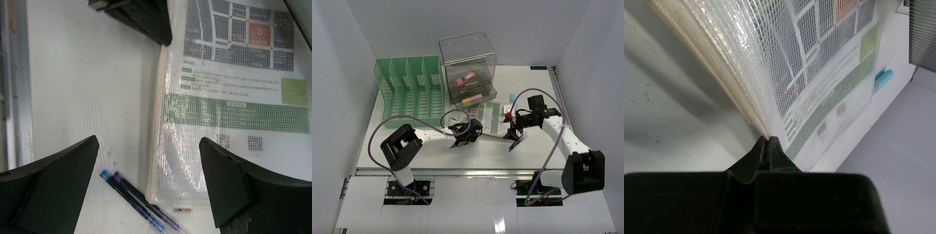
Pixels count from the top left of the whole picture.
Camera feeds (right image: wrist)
Q1. Between the surface at 841,111 and the surface at 881,195, how far is it? Report lengths in centimetres. No need to be exact.
A1. 42

Q2. How far off is the pouch near 818,73 from whoever took this picture? Report lengths in centimetres. No need to be exact.
A2. 20

Q3. what depth is the surface at 667,97 at
Report lengths in centimetres. No need to be exact.
A3. 12

Q4. In the actual world, the surface at 667,97 is how far from the pouch near 818,73? Report lengths in centimetres. No need to be exact.
A4. 14

Q5. How far is the surface at 919,102 from me, looking through this camera? Report lengths in centimetres. No need to be exact.
A5. 65

Q6. how far apart the surface at 919,102 and the surface at 711,14
Report lengths in centimetres. No need to be exact.
A6. 76

